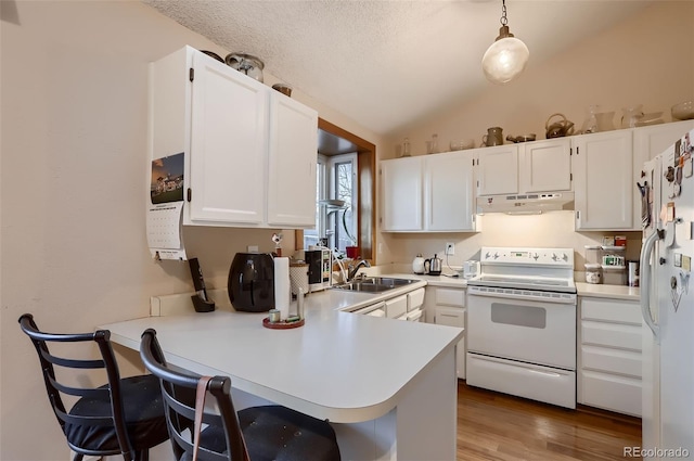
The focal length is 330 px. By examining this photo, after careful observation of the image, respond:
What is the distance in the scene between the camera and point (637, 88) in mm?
2758

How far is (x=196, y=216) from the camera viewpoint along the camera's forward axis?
1.43 meters

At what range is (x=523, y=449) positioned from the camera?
196cm

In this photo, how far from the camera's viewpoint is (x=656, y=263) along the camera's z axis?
148 centimetres

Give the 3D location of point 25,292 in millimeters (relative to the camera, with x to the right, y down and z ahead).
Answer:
(-1200, 231, 1233)

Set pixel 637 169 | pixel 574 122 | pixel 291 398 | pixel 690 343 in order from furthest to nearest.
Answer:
pixel 574 122, pixel 637 169, pixel 690 343, pixel 291 398

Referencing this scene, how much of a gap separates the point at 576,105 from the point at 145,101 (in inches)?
133

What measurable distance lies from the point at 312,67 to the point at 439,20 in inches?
36.2

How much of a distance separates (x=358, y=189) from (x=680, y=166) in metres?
2.56

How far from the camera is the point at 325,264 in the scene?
7.90ft

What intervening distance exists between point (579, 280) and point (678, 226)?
6.32 feet

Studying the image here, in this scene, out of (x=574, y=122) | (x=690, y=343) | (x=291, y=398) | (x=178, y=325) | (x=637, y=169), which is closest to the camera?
(x=291, y=398)

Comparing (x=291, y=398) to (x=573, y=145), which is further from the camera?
(x=573, y=145)

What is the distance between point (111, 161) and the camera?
1476mm

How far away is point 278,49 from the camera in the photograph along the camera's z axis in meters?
2.08

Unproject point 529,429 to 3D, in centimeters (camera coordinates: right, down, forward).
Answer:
(120, 131, 218)

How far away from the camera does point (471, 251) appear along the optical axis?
134 inches

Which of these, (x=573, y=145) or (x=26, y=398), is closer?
(x=26, y=398)

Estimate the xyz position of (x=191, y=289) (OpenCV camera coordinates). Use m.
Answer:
(-0.84, 0.32, 1.79)

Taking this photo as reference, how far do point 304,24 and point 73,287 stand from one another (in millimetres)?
1808

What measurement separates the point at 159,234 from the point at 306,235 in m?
1.64

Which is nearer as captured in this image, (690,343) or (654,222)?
(690,343)

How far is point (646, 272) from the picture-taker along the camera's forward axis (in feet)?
4.88
